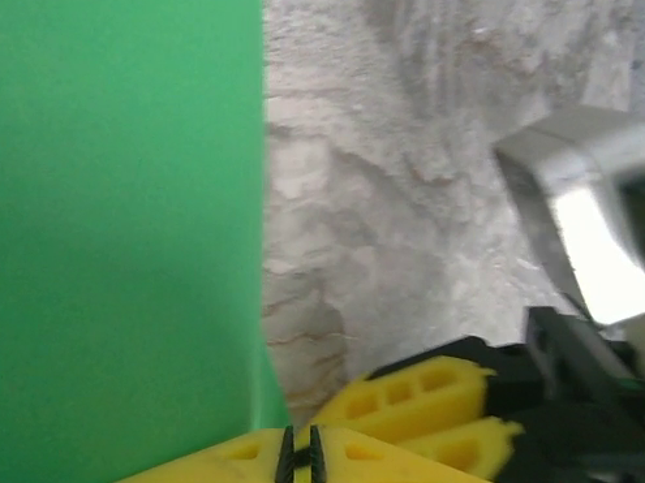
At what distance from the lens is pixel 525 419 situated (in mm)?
119

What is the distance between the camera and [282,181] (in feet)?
0.440

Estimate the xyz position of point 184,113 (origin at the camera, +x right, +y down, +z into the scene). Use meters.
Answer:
(-0.026, -0.024, 0.097)

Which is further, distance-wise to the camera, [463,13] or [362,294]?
[463,13]

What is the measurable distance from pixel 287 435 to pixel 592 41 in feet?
1.230

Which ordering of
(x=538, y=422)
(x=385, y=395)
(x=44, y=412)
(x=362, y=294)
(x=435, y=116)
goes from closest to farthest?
(x=44, y=412) → (x=538, y=422) → (x=385, y=395) → (x=362, y=294) → (x=435, y=116)

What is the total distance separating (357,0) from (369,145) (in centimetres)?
4.2

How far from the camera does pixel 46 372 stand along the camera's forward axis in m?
0.079

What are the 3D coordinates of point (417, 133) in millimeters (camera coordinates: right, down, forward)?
(34, -39, 187)

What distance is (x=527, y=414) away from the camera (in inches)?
4.73

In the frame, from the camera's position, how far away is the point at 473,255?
0.239 m

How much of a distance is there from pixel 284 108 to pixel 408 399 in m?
0.090

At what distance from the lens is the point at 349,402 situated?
0.152 m

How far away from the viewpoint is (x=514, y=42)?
9.79 inches

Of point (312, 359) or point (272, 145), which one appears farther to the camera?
point (312, 359)

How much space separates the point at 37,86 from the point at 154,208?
0.027 metres

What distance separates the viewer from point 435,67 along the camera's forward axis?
0.192 meters

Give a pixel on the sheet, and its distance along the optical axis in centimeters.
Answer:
(67,211), 8.0 centimeters
